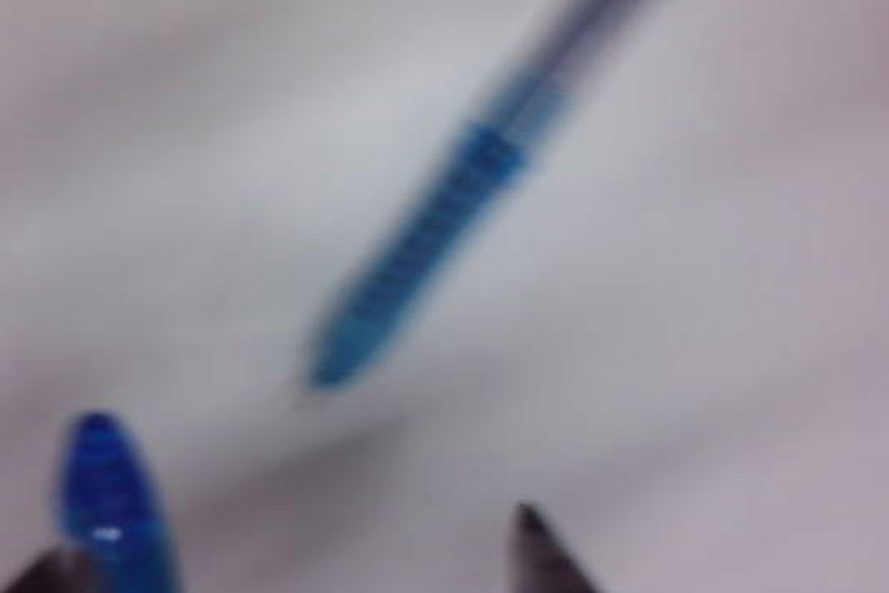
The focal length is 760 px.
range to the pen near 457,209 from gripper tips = 0.05 metres
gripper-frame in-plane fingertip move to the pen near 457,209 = 0.02 metres right and 0.02 metres up
